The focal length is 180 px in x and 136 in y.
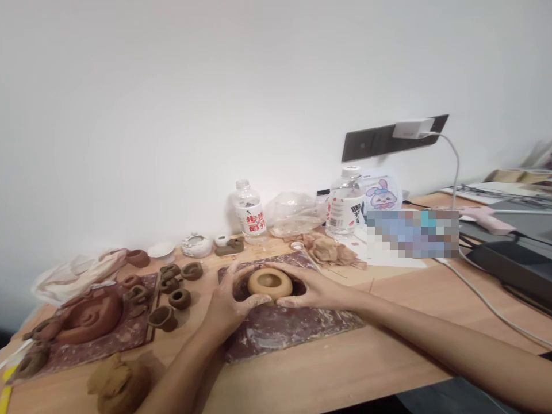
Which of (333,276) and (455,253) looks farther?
(455,253)

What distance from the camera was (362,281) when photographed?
0.37m

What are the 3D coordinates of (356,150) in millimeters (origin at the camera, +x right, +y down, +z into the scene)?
(186, -181, 491)

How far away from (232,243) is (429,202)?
0.58 meters

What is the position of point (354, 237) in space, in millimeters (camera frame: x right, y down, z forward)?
(183, 99, 490)

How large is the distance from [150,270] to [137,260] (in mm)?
46

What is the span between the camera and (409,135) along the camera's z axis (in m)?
0.46

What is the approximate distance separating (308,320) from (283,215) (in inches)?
12.10

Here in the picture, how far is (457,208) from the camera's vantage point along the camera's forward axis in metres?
0.55

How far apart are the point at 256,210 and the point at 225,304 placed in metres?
0.23

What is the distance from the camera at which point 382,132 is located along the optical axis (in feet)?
1.59

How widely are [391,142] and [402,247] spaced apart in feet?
1.10

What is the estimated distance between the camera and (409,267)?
15.76 inches

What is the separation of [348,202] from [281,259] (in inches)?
8.27

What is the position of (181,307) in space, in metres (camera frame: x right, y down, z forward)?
(-0.169, 0.240, 0.297)

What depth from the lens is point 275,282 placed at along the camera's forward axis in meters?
0.34

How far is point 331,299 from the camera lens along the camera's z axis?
0.898 ft

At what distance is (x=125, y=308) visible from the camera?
0.974 ft

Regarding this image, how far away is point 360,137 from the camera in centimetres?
47.2
